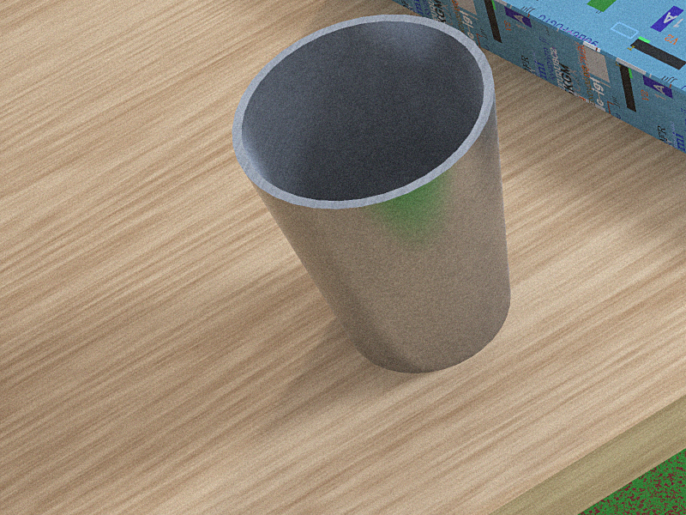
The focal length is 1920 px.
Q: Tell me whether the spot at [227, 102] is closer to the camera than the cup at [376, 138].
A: nope
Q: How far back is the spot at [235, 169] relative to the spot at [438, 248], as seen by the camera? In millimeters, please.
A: 134 mm behind.
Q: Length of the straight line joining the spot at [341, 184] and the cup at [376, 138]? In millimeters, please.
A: Straight line: 19 mm.
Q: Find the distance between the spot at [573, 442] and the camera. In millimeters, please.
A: 586 mm or so.
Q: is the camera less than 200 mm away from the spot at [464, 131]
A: nope
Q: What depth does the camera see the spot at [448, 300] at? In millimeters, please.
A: 588 mm, roughly.
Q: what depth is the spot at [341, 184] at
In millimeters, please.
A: I'd estimate 624 mm.
